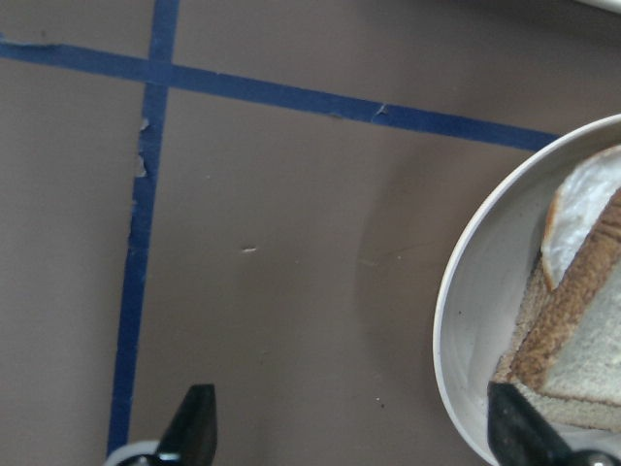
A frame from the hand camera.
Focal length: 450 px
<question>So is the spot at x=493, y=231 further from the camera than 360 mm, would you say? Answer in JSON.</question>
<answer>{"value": false}</answer>
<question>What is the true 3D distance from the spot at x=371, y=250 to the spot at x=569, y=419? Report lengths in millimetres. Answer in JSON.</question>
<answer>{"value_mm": 142}</answer>
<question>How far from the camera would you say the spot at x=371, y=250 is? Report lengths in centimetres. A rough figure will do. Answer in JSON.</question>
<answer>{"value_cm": 22}</answer>
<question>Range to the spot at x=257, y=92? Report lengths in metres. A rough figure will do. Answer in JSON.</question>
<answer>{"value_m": 0.20}</answer>
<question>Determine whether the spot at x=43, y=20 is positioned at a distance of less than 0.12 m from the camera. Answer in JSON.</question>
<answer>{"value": false}</answer>
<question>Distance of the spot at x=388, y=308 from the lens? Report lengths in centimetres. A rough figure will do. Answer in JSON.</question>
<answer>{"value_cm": 23}</answer>
